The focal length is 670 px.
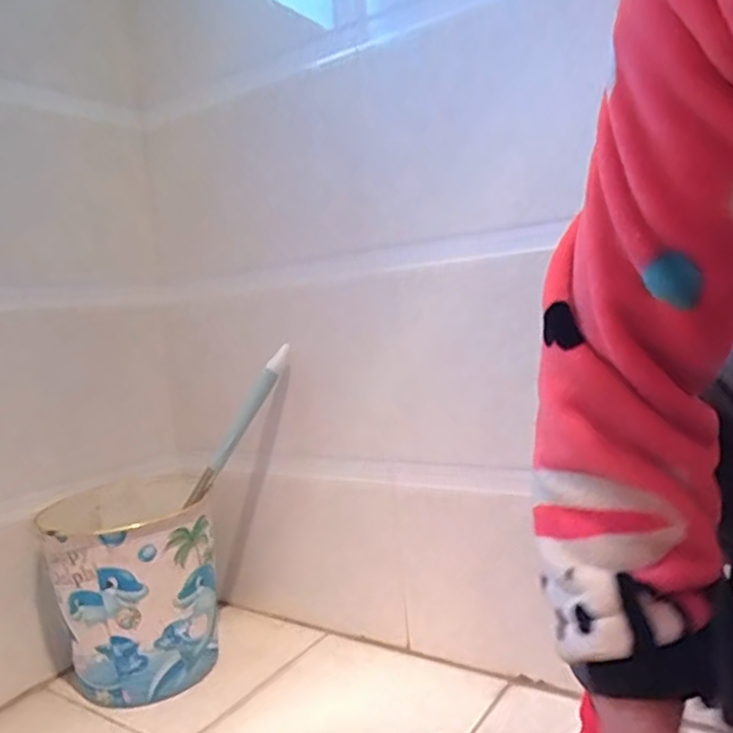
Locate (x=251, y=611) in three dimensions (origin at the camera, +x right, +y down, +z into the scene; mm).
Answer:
(-207, 440, 1200)

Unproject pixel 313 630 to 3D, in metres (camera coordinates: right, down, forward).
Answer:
(-0.087, 0.437, 1.108)

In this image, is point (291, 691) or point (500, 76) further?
point (291, 691)

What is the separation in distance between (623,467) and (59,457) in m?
0.908

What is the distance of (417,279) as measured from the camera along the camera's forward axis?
92.1cm

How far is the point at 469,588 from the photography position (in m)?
0.894

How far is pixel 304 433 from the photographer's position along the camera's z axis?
41.74 inches

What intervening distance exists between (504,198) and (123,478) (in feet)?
2.452

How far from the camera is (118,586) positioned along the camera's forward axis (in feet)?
2.922

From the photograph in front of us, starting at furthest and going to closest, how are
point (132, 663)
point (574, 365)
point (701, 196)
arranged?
point (132, 663), point (574, 365), point (701, 196)

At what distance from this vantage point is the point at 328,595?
3.606 feet

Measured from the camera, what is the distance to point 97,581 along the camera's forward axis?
0.891 meters

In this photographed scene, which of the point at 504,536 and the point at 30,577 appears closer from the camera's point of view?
the point at 504,536

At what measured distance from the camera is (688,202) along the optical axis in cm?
28.2

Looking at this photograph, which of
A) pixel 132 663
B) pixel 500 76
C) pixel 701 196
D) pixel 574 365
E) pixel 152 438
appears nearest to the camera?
pixel 701 196

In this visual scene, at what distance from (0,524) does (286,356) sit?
48.0 cm

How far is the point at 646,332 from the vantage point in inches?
12.77

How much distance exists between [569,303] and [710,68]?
13.4 cm

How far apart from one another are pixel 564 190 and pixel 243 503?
72.6 cm

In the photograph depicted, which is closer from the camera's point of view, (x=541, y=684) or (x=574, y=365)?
(x=574, y=365)

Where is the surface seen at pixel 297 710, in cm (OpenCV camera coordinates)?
(-9.1, 45.4, 88.3)

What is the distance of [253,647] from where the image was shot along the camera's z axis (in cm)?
107.6

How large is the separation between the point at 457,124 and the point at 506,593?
606 millimetres
